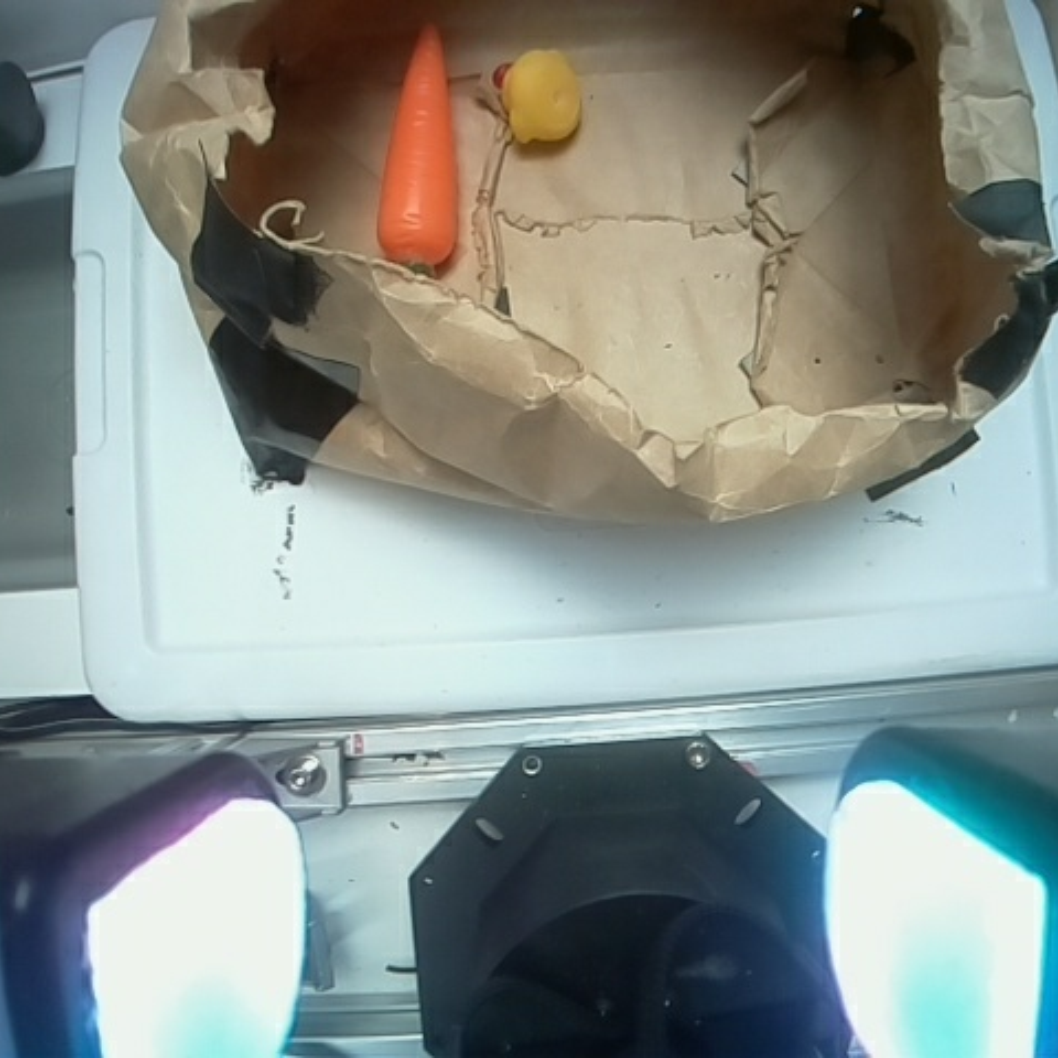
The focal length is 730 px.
A straight line from the carrot near x=415, y=150 to the yellow duck near x=543, y=100 would be 2 in long.
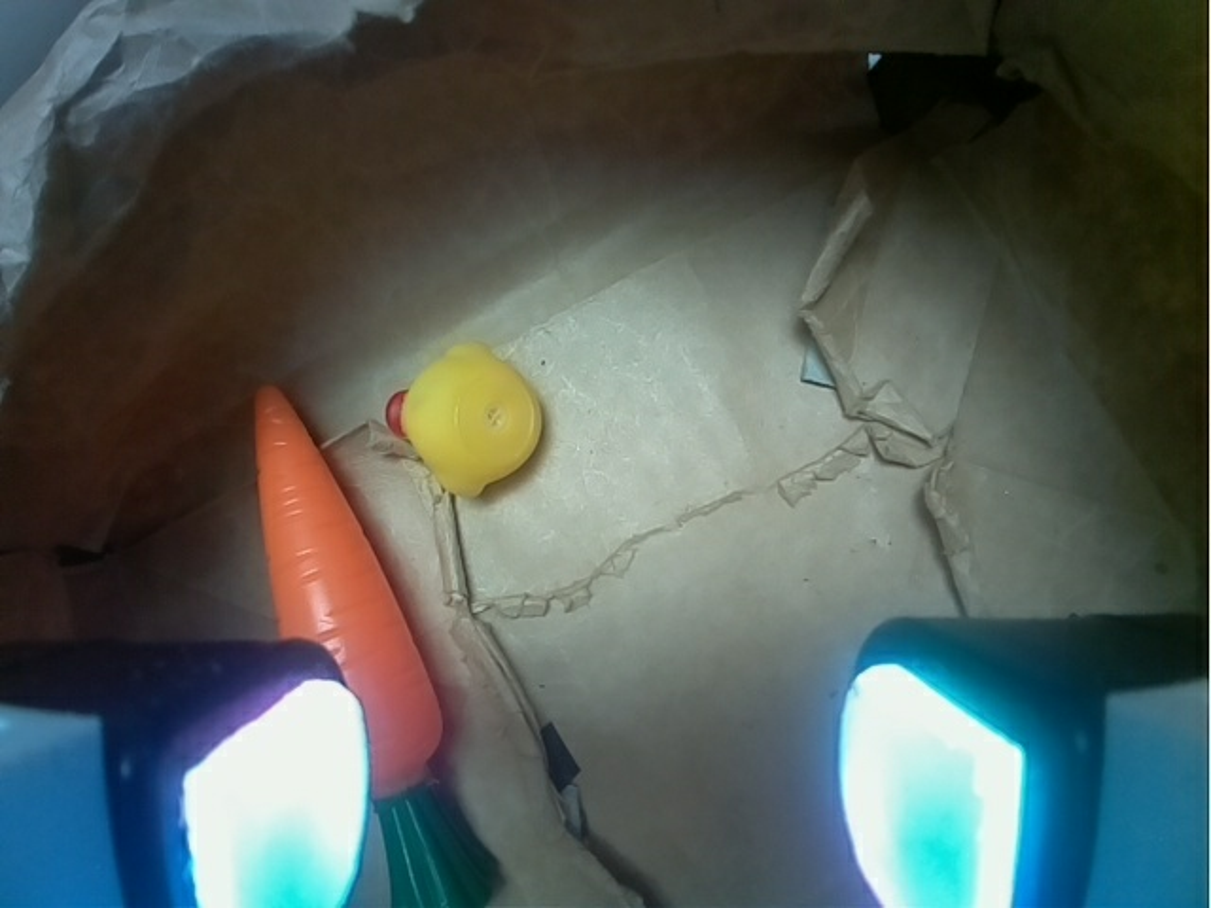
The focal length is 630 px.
A straight line from the orange toy carrot near x=337, y=566 to the yellow duck near x=473, y=417 would be 2 in long.
